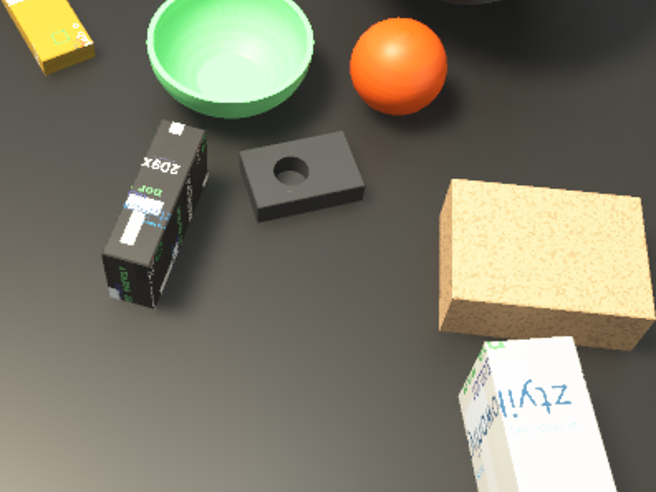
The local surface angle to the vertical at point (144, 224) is 90°.
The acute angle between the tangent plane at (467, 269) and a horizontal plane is 0°.
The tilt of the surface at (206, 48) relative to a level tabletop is 33°.
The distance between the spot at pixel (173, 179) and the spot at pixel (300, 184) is 8 cm.
